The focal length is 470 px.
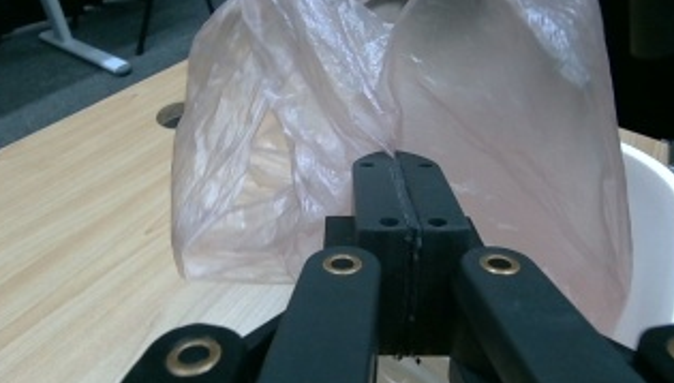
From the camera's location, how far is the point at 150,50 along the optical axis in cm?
192.6

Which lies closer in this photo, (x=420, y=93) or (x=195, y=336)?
(x=195, y=336)

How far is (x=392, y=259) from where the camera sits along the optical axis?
8.6 centimetres

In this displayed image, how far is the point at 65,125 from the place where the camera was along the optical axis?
1.464ft

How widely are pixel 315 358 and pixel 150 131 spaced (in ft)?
1.401

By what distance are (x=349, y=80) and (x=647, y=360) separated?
10.9 centimetres

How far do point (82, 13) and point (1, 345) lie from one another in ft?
7.394

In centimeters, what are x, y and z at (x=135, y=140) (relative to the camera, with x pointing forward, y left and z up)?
(43.1, 18.3, 4.7)

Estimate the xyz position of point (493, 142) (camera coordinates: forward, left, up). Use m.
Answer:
(0.148, -0.051, 0.016)

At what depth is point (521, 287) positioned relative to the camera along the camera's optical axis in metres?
0.071

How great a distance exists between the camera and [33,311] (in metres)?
0.298

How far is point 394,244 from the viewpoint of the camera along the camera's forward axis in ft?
0.280

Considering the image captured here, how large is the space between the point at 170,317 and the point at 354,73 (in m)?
0.221

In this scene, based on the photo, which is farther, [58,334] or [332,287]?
[58,334]

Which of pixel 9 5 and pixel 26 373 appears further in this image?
pixel 9 5

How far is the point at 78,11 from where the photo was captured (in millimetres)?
2064

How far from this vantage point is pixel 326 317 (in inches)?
2.54

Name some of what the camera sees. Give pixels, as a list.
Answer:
- bag (501, 110)
